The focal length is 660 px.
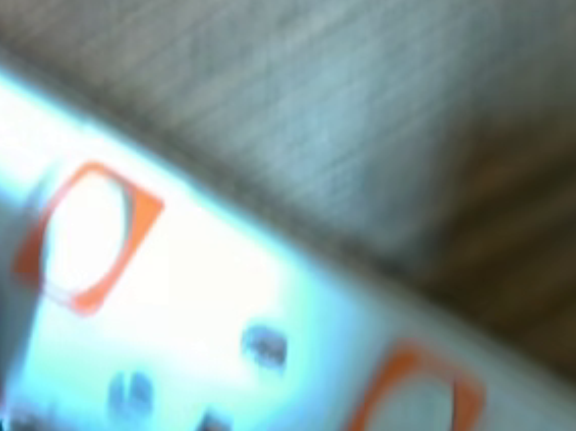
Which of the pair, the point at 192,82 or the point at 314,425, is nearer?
the point at 314,425

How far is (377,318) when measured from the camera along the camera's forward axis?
9.1cm

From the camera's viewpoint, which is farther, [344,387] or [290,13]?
[290,13]

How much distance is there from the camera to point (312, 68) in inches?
4.30

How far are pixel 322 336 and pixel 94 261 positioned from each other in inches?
1.30

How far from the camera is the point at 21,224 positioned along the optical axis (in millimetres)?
97

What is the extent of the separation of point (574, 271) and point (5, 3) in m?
0.107

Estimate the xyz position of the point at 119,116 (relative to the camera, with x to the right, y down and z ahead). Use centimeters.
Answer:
(-2.9, -1.7, 11.8)

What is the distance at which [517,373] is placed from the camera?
0.089 meters

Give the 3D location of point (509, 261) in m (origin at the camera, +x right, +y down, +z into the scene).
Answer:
(0.036, 0.007, 0.104)

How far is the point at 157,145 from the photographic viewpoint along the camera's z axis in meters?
0.116

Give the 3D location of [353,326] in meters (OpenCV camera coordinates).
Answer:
(0.009, 0.015, 0.090)

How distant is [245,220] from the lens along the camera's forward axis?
9.6 cm

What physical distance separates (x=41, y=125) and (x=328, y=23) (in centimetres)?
4.6

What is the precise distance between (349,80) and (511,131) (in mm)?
27

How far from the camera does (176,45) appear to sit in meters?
0.114

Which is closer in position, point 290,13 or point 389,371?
point 389,371

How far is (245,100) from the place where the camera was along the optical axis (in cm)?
11.2

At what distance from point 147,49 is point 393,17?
42 mm

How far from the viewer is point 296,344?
0.293ft

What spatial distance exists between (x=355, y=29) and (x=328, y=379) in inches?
2.18
